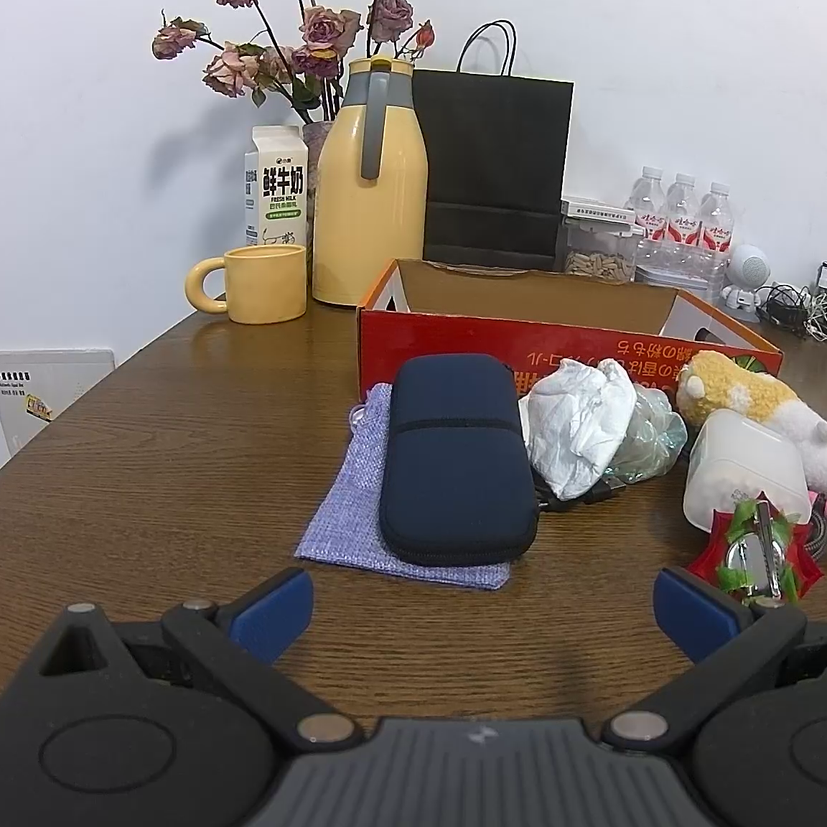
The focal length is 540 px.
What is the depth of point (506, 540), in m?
0.235
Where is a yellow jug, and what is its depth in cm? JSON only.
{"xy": [373, 159], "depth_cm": 52.1}
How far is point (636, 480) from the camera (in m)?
0.316
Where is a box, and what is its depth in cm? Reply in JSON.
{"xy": [525, 301], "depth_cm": 57.8}
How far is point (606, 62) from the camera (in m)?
0.702
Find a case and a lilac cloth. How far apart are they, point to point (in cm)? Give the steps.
Case: pixel (457, 496), depth ≈ 24.5 cm
Lilac cloth: pixel (342, 535), depth ≈ 24.5 cm
Offset across the image ≈ 5.8 cm
Depth offset = 24.5 - 24.5 = 0.0 cm
Straight-line distance = √(offset across the image² + depth offset²) = √(5.8² + 0.0²) = 5.8 cm
